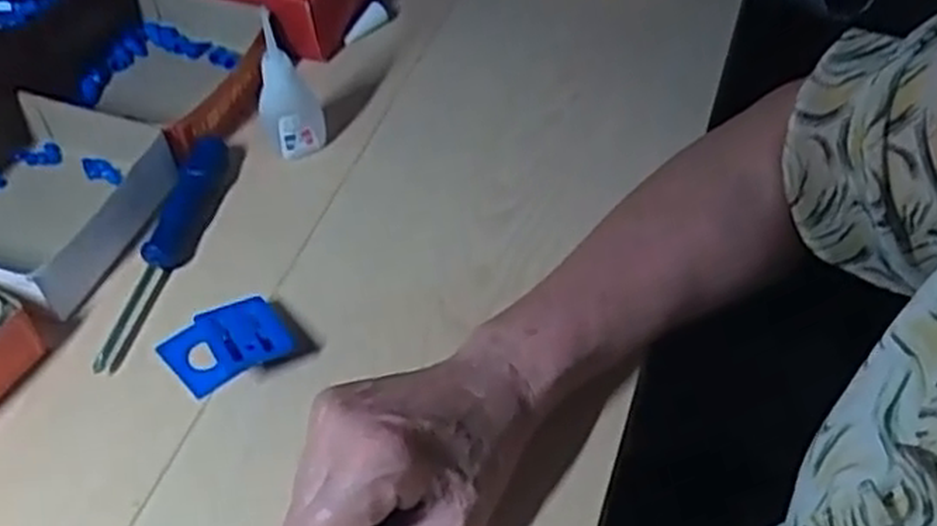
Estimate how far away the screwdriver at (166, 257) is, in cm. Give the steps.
Opposite edges: (222, 139), (108, 373)
Actual size parallel to the image plane: about 13.8 cm
Apparent size = sqrt((222 - 108)^2 + (373 - 139)^2) = 260 px
Focal length: about 890 px
Depth = focal length * actual size / apparent size = 890 * 13.8 / 260 = 47.2 cm
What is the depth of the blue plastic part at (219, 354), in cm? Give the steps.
Opposite edges: (171, 372), (285, 318)
Actual size parallel to the image plane: about 6.2 cm
Apparent size = sqrt((285 - 171)^2 + (372 - 318)^2) = 126 px
Depth = focal length * actual size / apparent size = 890 * 6.2 / 126 = 43.8 cm
